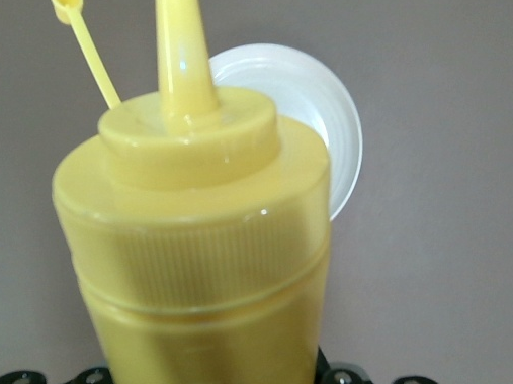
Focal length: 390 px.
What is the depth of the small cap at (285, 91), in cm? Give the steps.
Physical span ≈ 16.3 cm
Edges: (246, 45), (357, 175)
Span in the image = sqrt((357 - 246)^2 + (175 - 45)^2) = 171 px
Distance = focal length * physical span / span in the image = 390 * 16.3 / 171 = 37.2 cm
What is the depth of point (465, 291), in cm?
37.3
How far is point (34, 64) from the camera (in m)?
0.435
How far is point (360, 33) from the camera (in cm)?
38.5
